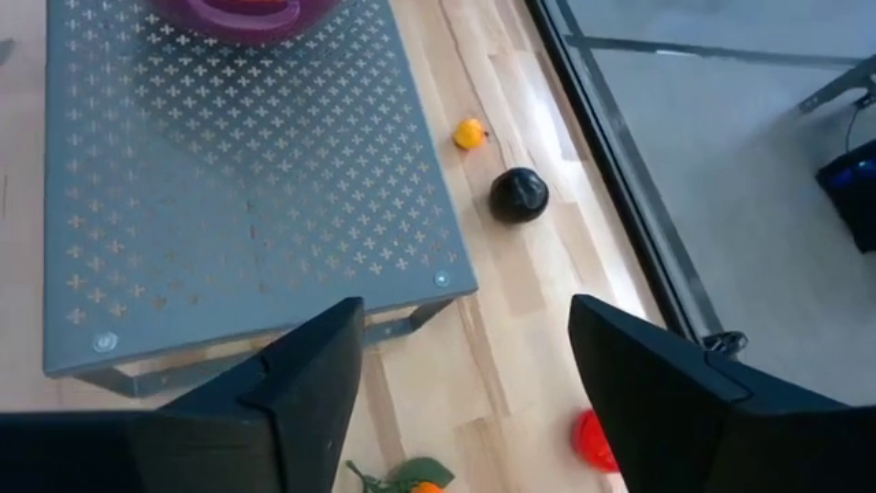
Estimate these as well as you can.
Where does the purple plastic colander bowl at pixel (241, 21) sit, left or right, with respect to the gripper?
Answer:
Should be left.
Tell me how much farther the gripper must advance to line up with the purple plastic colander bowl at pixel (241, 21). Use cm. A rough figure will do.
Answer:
The purple plastic colander bowl at pixel (241, 21) is 15 cm ahead.
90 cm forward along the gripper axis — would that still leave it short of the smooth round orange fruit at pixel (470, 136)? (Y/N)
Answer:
N.
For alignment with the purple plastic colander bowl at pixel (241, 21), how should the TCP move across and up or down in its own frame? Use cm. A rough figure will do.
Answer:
Aligning the claw with the purple plastic colander bowl at pixel (241, 21) in gripper coordinates takes 11 cm to the left and 8 cm up.
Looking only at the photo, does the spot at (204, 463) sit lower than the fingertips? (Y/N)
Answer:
Y.
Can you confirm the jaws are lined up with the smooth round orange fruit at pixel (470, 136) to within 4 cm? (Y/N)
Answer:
Y.
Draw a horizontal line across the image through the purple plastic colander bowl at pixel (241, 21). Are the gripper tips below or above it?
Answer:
The gripper tips appear below the purple plastic colander bowl at pixel (241, 21) in the image.
